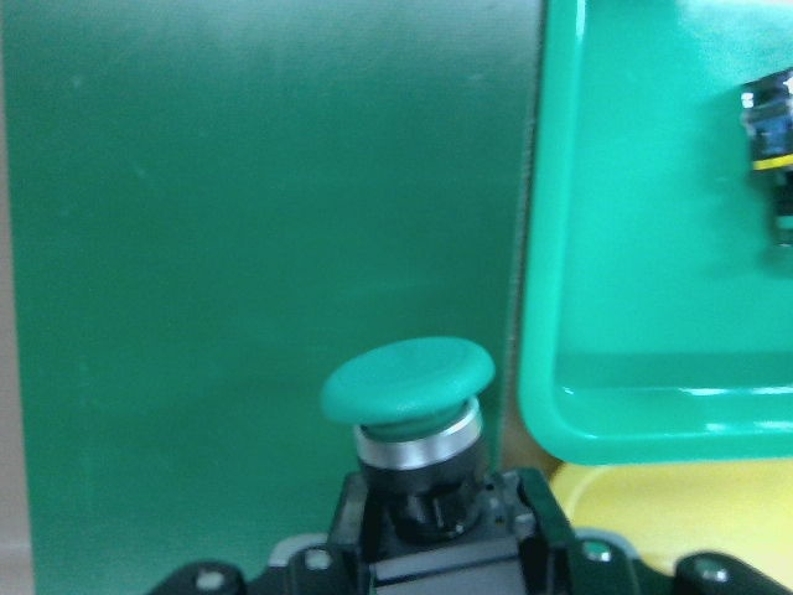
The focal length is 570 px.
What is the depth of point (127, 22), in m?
0.155
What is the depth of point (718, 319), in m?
0.268
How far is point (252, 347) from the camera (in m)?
0.176
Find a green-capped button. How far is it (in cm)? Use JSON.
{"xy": [416, 381], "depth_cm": 13.9}
